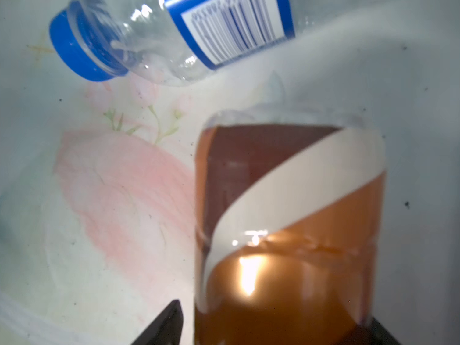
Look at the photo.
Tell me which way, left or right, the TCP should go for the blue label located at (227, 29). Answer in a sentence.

The blue label located at (227, 29) is positioned to the gripper's left.

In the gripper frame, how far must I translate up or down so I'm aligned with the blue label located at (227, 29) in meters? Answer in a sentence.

In the wrist view, the vertical jog that puts the tool tip in line with the blue label located at (227, 29) is 0.103 m up.

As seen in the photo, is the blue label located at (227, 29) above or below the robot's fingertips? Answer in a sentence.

The blue label located at (227, 29) appears above the robot's fingertips in the photo.

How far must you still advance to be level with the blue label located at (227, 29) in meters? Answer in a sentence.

The along-axis distance from the fingertips to the blue label located at (227, 29) works out to 0.033 m.

